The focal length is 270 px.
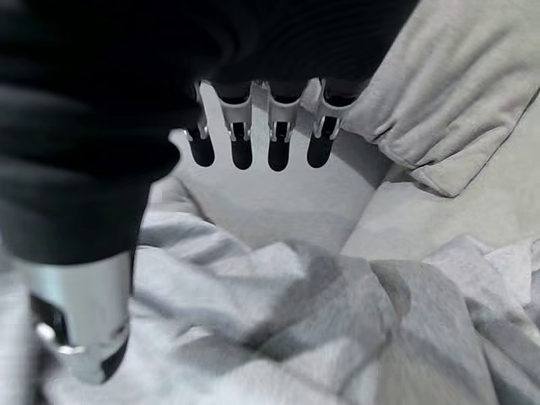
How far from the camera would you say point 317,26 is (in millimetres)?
61

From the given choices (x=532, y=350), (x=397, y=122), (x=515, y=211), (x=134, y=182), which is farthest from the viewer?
(x=397, y=122)

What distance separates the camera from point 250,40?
0.200ft

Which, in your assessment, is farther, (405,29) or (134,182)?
(405,29)

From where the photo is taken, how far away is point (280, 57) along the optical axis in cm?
7.0

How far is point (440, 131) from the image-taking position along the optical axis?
258 millimetres

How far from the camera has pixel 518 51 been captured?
21.6cm

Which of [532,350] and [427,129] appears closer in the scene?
[532,350]

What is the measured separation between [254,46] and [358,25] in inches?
0.99

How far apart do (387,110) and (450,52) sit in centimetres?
6.1

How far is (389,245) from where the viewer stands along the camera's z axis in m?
0.287

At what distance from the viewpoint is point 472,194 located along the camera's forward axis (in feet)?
0.802

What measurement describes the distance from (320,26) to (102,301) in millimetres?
80

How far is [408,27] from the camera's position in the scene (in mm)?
219

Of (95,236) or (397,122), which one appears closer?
(95,236)

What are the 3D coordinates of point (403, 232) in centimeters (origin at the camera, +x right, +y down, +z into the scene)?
(15.5, 1.8, 28.2)

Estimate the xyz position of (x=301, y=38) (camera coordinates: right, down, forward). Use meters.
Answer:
(0.011, -0.043, 0.064)

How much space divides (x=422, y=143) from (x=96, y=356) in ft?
1.007

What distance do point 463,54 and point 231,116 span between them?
0.215 meters

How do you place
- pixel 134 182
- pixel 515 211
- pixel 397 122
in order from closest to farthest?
pixel 134 182, pixel 515 211, pixel 397 122

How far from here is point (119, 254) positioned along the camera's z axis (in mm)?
59

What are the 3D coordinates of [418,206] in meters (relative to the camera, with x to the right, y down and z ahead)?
(0.173, -0.010, 0.285)
